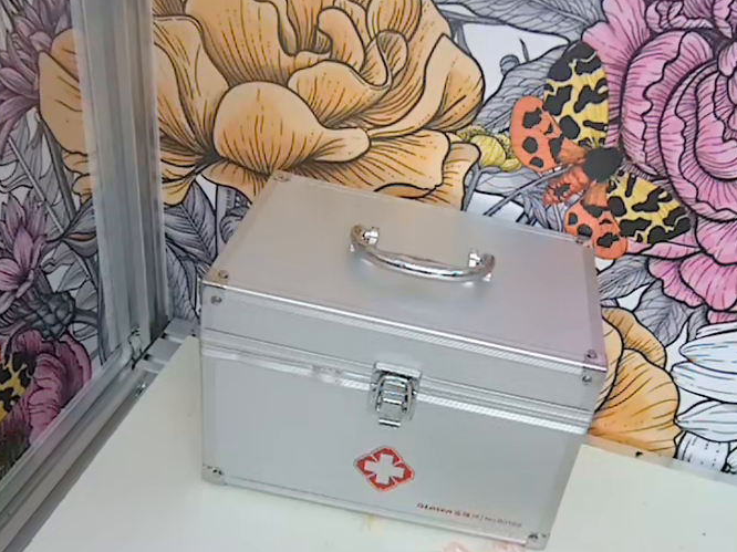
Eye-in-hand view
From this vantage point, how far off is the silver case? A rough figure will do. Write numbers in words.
forty-five centimetres
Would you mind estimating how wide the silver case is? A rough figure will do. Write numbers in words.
twenty-five centimetres
